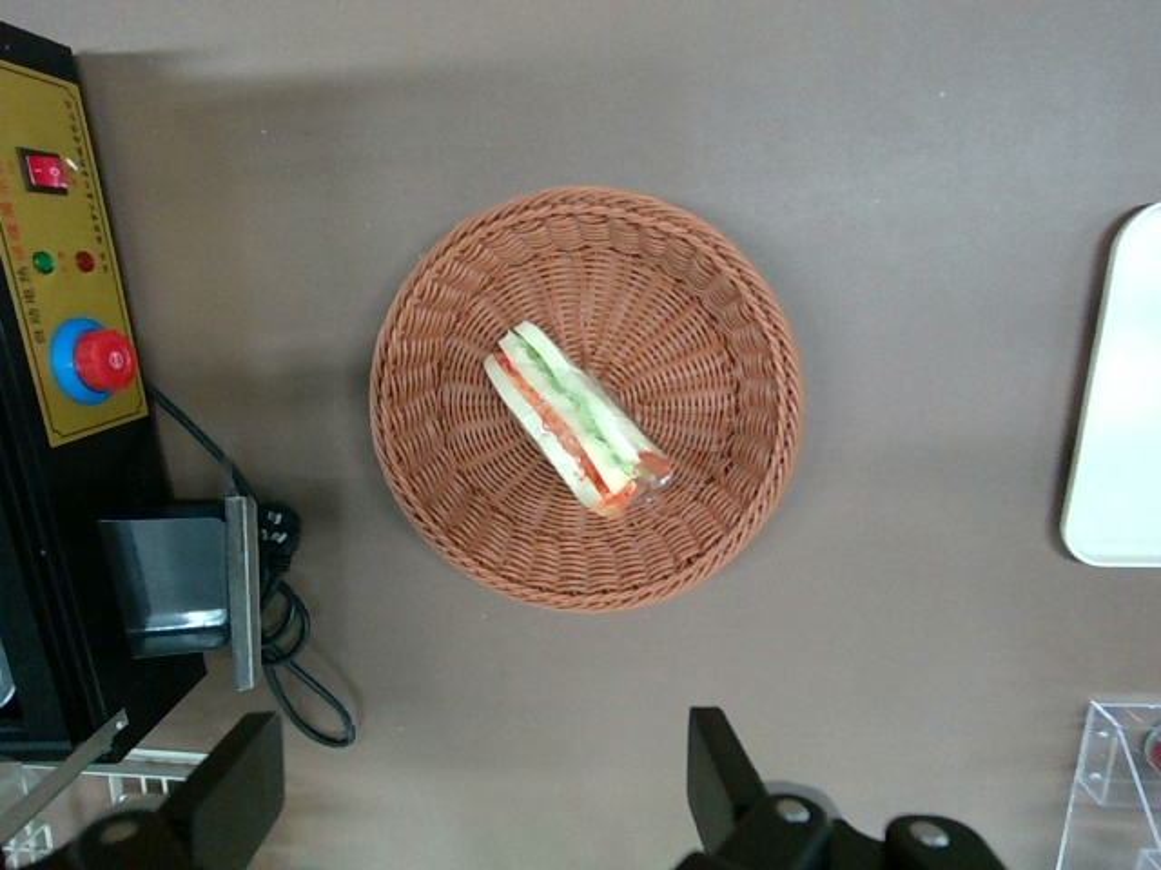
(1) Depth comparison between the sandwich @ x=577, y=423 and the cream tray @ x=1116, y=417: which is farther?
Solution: cream tray
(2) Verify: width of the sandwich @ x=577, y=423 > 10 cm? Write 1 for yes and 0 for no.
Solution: 0
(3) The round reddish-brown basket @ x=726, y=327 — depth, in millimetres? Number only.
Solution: 489
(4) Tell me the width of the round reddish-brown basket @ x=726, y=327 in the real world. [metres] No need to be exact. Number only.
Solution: 0.29
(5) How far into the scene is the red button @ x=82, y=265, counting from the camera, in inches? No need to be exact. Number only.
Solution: 19
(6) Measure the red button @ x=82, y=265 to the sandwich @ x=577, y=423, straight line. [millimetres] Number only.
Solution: 356
